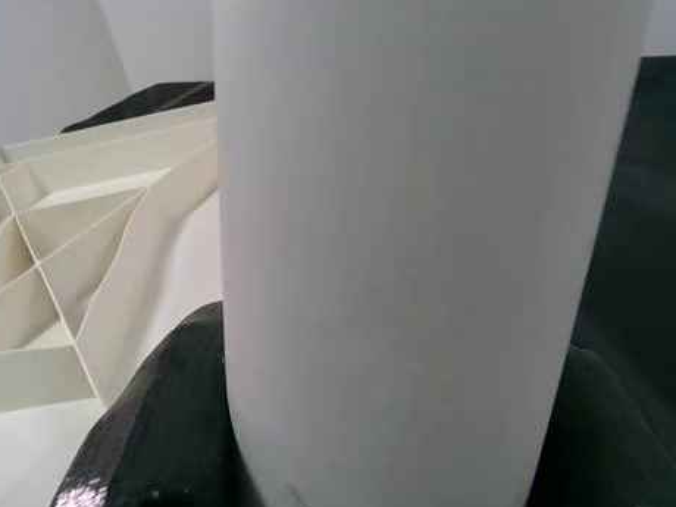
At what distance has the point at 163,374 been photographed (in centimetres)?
6.5

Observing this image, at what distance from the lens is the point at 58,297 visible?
31.2 centimetres

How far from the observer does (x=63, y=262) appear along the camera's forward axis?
0.339 m

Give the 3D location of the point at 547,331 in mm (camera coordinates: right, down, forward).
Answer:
(19, 7, 56)

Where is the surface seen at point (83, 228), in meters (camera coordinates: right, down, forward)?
(-0.180, -0.018, 0.410)

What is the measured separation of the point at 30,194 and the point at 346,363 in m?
0.536

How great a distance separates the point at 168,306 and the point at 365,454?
0.935 ft

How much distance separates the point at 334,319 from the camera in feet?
0.174

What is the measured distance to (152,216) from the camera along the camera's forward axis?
0.390 m

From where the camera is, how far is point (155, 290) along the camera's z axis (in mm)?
337

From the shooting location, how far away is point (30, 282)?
325 mm

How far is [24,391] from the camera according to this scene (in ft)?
0.896

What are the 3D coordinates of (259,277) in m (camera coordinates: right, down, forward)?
(-0.008, 0.002, 0.056)

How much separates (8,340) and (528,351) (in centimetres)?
32.1

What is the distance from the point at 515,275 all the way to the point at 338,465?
0.024 m

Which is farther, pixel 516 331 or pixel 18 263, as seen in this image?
pixel 18 263

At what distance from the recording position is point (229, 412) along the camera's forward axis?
2.49 inches

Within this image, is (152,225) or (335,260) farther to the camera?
(152,225)

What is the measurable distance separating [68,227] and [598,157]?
41.3 cm

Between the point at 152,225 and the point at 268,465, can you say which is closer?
the point at 268,465

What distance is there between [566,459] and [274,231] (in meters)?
0.038
